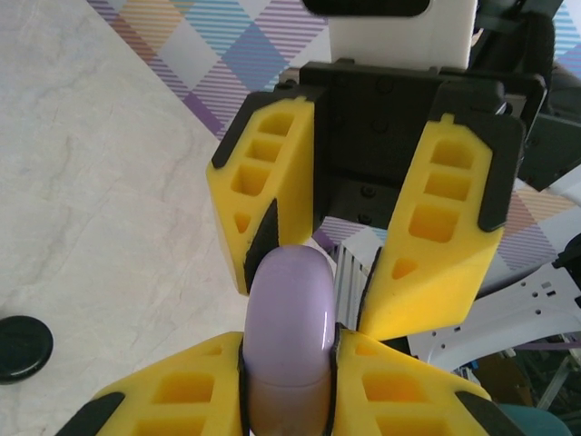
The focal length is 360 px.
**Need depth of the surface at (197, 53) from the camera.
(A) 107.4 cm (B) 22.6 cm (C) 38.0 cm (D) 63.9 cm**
(D)

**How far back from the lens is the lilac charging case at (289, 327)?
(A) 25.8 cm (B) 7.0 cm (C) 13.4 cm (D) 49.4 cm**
(B)

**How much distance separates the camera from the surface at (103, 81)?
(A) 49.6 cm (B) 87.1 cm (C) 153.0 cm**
(A)

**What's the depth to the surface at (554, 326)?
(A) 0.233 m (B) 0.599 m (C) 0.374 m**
(C)

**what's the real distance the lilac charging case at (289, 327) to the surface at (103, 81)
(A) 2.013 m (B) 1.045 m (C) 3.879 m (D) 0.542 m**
(D)

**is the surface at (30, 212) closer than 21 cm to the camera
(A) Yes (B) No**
(B)

